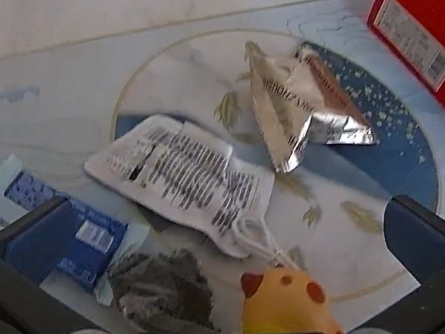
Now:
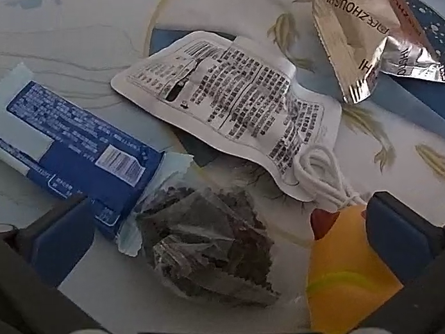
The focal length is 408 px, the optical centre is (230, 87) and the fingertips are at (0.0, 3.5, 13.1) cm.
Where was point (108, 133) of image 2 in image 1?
[83, 211]
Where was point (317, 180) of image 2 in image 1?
[250, 241]
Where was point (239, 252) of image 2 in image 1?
[183, 302]
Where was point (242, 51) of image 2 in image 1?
[189, 135]
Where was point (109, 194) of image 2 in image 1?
[87, 259]
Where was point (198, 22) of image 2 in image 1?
[155, 107]
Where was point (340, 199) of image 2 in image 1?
[268, 255]
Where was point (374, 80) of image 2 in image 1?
[303, 151]
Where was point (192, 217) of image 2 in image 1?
[148, 277]
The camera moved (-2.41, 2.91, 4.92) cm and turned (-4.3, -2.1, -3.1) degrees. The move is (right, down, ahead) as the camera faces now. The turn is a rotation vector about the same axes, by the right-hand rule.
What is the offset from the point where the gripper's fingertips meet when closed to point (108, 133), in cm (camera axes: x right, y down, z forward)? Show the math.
Match in image 1: (83, 211)
Lens distortion: too large to triangulate
Estimated depth ≈ 17.4 cm
Right of the camera ≈ -5.4 cm
Down from the camera ≈ 2.1 cm
Offset = (right, down, depth) − fingertips = (-5.4, 2.1, 17.4) − (0.0, 3.5, 13.1) = (-5.4, -1.4, 4.3) cm
Between the fingers? no
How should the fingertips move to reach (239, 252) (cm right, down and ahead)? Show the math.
Match in image 1: (183, 302)
Lens distortion: too large to triangulate
Estimated depth ≈ 13.6 cm
Right of the camera ≈ 0.3 cm
Down from the camera ≈ 5.8 cm
Offset = (right, down, depth) − fingertips = (0.3, 5.8, 13.6) − (0.0, 3.5, 13.1) = (0.3, 2.3, 0.5) cm
Between the fingers? no
